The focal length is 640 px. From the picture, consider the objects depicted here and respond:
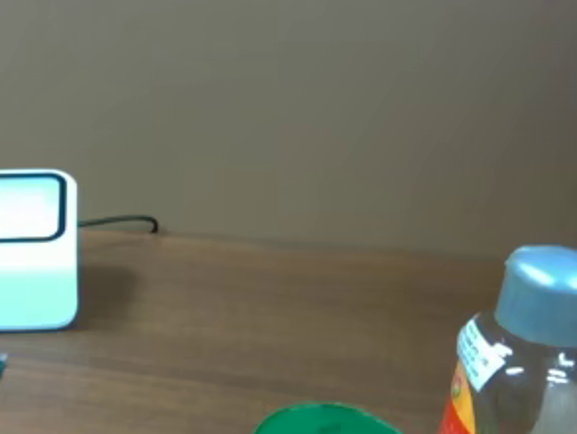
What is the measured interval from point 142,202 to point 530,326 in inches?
16.84

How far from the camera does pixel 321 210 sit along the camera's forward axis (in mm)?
611

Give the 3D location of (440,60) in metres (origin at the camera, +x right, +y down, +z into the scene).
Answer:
(0.116, -0.124, 0.560)

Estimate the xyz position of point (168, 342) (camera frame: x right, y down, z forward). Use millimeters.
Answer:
(-85, 89, 446)

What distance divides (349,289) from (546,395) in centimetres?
31.3

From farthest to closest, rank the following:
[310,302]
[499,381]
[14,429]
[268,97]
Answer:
1. [268,97]
2. [310,302]
3. [14,429]
4. [499,381]

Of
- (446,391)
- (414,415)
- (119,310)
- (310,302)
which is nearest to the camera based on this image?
(414,415)

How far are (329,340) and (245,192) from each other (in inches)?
7.24

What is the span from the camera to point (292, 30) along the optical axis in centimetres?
54.9

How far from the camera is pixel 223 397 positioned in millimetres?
397

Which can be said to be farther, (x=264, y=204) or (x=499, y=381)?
(x=264, y=204)

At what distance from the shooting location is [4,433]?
33.9 cm

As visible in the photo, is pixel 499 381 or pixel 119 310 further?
pixel 119 310

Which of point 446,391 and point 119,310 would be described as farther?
point 119,310

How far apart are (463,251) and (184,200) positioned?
26.0 cm

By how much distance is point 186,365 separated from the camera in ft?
1.388

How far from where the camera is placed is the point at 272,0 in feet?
1.770

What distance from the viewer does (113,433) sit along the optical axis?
1.160 ft

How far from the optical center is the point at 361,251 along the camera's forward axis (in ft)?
2.043

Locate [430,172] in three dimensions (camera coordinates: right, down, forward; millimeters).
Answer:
(118, -37, 599)

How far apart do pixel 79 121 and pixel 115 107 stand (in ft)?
0.121

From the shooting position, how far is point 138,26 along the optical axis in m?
0.544

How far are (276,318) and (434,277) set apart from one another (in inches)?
6.43
